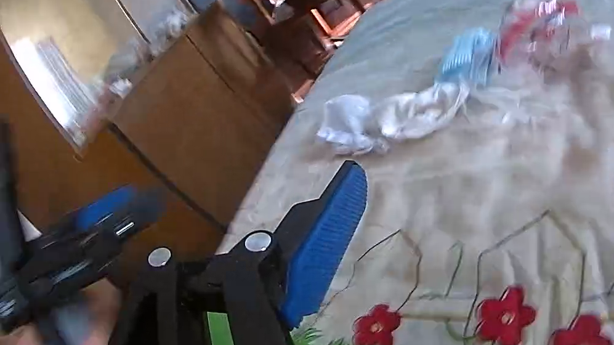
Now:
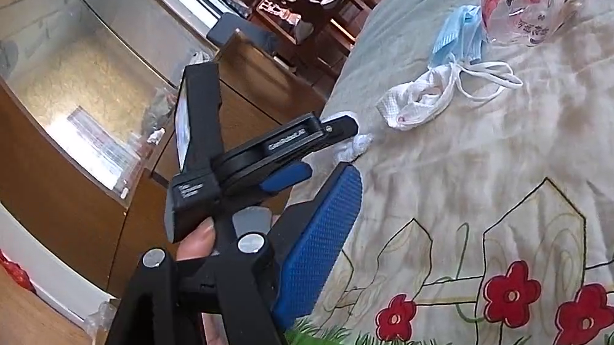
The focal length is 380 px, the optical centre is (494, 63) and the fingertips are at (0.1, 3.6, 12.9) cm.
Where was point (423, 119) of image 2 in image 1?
[422, 134]
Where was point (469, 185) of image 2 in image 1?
[465, 206]
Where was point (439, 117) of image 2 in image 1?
[437, 134]
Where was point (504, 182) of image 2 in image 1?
[503, 208]
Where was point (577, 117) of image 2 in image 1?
[582, 158]
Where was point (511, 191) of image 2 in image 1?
[510, 218]
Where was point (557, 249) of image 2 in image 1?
[554, 278]
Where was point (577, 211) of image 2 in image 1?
[577, 246]
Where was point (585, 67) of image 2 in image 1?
[594, 112]
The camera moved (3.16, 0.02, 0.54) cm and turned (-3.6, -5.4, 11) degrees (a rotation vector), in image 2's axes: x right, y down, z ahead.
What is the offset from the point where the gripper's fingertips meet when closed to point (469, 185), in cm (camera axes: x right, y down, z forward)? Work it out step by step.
In image 1: (465, 206)
Lens distortion: small
With the camera's turn undone = (465, 206) rotated by (3.6, 5.4, -11) degrees = (526, 179)
Disparity in x = 526 − 469 = 57 px
Pixels from centre = 526 − 494 = 32 px
Depth = (focal length × move right − pixels from centre × move ahead) ÷ disparity = (380 × 3.16 − 32 × 0.54) ÷ 57 = (1200.8 − 17.28) ÷ 57 = 1183.52 ÷ 57 = 20.8 cm
Right of the camera ≈ -1.4 cm
Down from the camera ≈ 6.9 cm
Offset = (right, down, depth) − fingertips = (-1.4, 6.9, 20.8) − (0.1, 3.6, 12.9) = (-1.5, 3.3, 7.9) cm
Between the fingers? no
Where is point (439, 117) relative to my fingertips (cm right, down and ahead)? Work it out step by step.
In image 1: (437, 134)
Lens distortion: small
With the camera's turn undone = (437, 134) rotated by (3.6, 5.4, -11) degrees = (485, 115)
Disparity in x = 485 − 439 = 46 px
Pixels from centre = 485 − 494 = -9 px
Depth = (focal length × move right − pixels from centre × move ahead) ÷ disparity = (380 × 3.16 − (-9) × 0.54) ÷ 46 = (1200.8 − (-4.86)) ÷ 46 = 1205.66 ÷ 46 = 26.2 cm
Right of the camera = (x − centre x) × depth ÷ focal length = (439 − 494) × 26.2 ÷ 380 = -3.8 cm
Down from the camera = (y − centre y) × depth ÷ focal length = (117 − 63) × 26.2 ÷ 380 = 3.7 cm
Offset = (right, down, depth) − fingertips = (-3.8, 3.7, 26.2) − (0.1, 3.6, 12.9) = (-3.9, 0.1, 13.3) cm
Between the fingers? no
